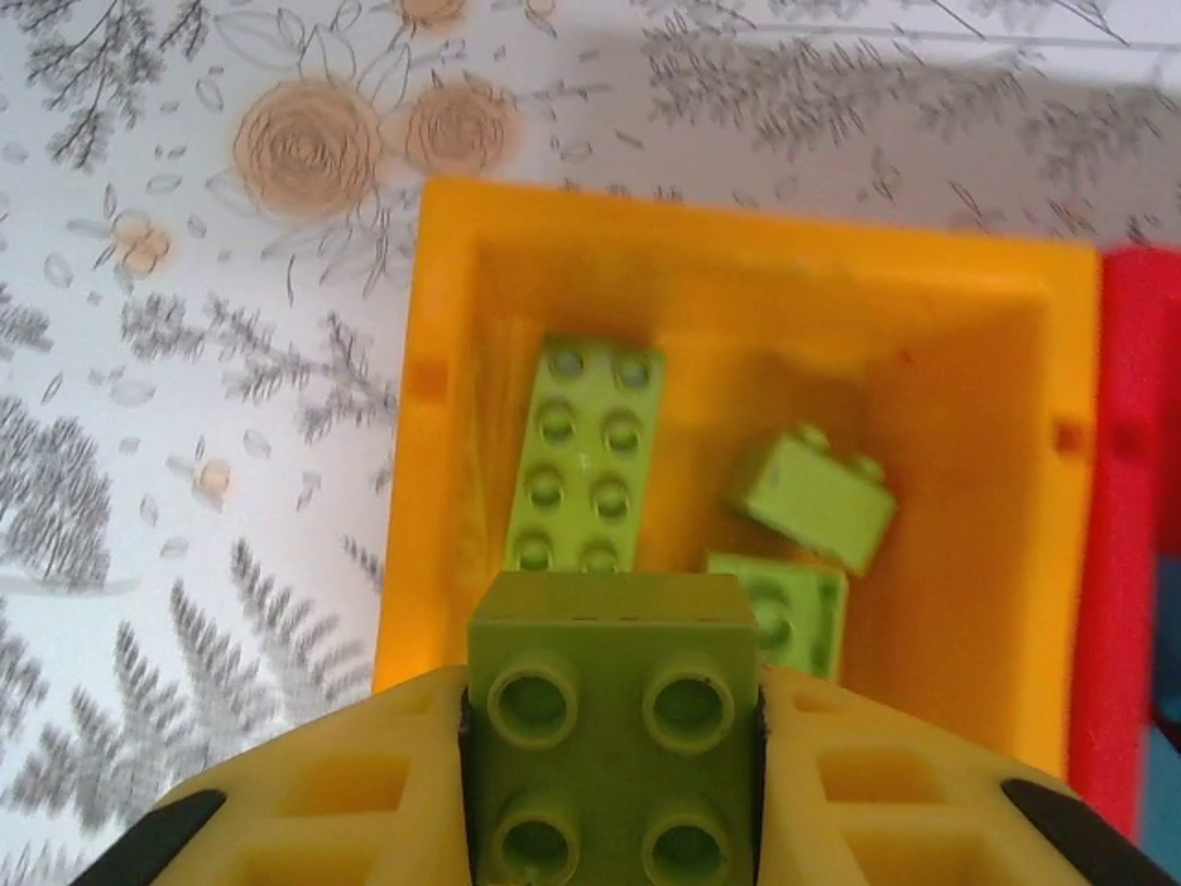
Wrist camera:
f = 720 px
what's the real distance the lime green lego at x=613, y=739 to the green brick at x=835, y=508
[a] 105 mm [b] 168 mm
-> [a] 105 mm
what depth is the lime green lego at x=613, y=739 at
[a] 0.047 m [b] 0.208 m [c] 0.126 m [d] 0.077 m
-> [d] 0.077 m
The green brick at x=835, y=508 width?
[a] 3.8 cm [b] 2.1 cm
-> [b] 2.1 cm
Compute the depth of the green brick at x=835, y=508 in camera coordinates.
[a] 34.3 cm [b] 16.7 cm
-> [b] 16.7 cm
